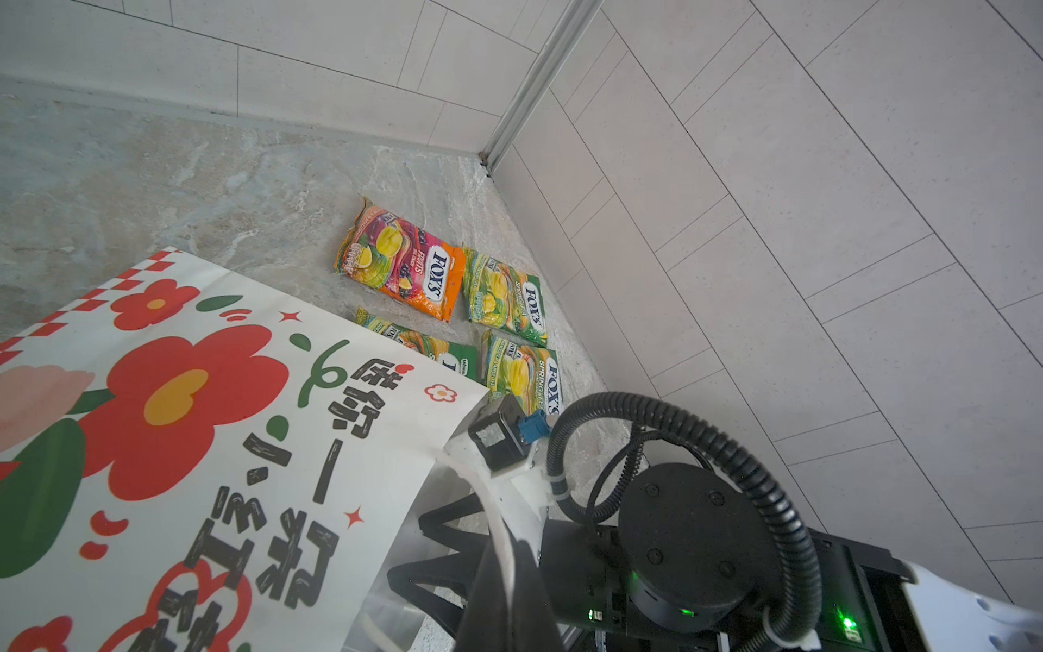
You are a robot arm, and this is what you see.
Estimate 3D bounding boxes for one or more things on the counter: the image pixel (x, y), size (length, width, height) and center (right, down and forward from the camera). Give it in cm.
- orange candy packet: [383, 251]; [17.2, 11.2, 2.5]; [-16.3, -8.4, 52.3] cm

